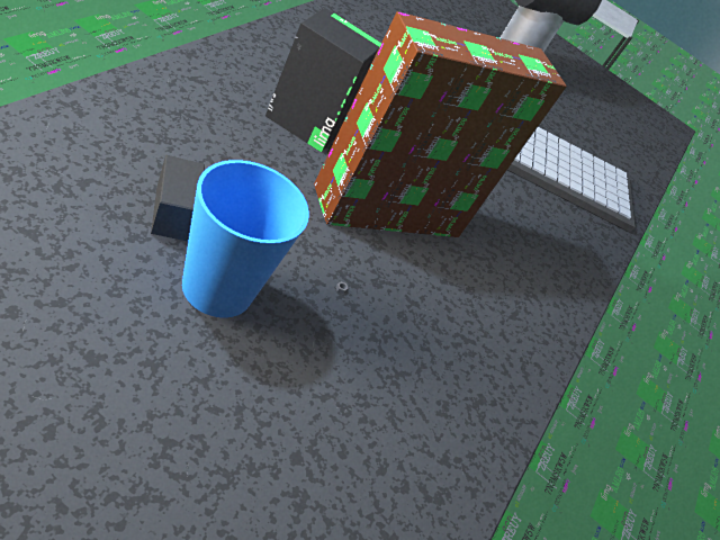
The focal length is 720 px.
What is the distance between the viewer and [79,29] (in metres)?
2.286

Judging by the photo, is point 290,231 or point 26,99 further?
point 26,99

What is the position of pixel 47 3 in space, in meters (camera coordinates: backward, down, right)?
(-2.308, -0.852, -0.999)

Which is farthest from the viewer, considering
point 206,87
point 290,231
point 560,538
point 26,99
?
point 560,538

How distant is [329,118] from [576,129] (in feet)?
1.631

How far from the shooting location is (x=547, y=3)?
1.018 m

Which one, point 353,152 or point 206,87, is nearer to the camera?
point 353,152

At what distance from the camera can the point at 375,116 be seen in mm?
654

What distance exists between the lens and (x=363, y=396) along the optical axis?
2.002ft

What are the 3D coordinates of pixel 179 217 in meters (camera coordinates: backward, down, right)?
(-0.622, -0.045, -0.156)

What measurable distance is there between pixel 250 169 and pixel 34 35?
1.939 m

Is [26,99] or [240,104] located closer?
[26,99]

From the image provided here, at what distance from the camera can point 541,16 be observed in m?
1.045

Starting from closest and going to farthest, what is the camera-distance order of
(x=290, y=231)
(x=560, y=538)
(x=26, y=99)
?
(x=290, y=231) → (x=26, y=99) → (x=560, y=538)

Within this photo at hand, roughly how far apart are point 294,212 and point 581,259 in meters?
0.442

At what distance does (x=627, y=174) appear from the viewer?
1049 millimetres

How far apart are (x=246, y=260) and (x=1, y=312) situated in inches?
7.18

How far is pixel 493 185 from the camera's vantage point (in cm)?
75.3

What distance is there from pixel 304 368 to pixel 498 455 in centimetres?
18.6

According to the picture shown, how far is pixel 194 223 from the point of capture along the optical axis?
54.8 centimetres

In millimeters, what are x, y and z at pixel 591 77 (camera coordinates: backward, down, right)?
(-1278, -342, 410)

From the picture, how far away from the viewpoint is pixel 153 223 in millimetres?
626

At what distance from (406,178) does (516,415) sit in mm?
250
